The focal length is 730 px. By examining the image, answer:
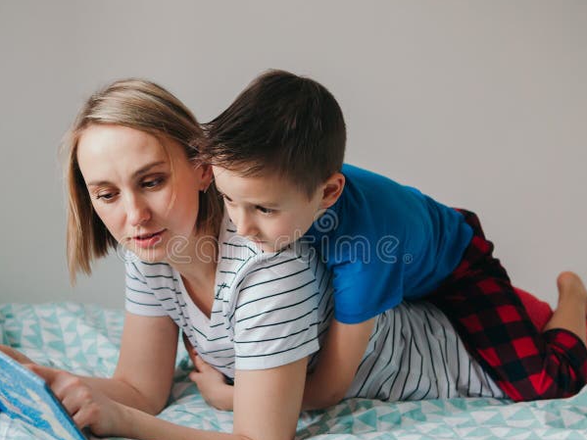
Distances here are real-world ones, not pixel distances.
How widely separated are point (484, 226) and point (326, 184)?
1.58m

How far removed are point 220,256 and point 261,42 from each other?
1179 mm

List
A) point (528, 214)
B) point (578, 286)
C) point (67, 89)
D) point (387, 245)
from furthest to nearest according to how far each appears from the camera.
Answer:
1. point (528, 214)
2. point (67, 89)
3. point (578, 286)
4. point (387, 245)

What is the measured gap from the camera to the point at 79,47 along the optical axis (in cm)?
212

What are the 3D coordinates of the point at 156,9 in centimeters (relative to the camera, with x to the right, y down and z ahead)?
(-40, -62, 214)

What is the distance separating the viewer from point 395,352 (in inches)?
54.8

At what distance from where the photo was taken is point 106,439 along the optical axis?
1024 mm

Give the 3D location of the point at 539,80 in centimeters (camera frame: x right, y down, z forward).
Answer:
(81, -46, 246)

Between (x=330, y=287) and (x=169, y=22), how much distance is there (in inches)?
47.0

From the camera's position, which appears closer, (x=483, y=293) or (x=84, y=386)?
(x=84, y=386)

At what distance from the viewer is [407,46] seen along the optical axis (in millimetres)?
2331

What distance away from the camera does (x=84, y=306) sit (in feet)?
6.01

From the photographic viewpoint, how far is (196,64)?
220 cm

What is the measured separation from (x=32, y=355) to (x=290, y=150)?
0.81 meters

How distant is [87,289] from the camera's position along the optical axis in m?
2.36

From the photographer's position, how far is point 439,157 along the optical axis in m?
2.45

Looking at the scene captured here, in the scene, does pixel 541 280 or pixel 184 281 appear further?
pixel 541 280

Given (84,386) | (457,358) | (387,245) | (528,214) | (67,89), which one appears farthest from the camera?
(528,214)

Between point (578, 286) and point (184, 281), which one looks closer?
point (184, 281)

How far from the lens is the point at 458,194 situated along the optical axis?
2505mm

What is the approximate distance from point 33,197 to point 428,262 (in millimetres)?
1330

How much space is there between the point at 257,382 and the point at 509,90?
5.54 ft

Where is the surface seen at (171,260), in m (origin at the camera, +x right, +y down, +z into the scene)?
(-0.19, 0.06, 1.16)
